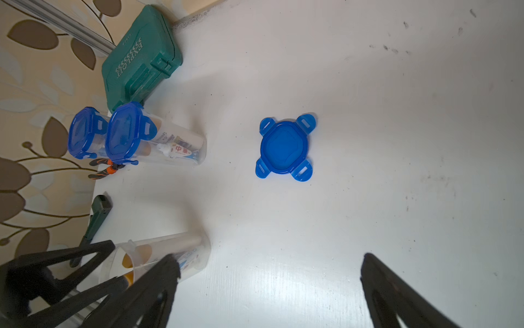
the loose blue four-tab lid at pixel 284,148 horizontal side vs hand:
right
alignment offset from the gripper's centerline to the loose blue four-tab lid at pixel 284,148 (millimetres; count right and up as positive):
(29, -33)
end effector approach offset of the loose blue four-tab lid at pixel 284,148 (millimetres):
225
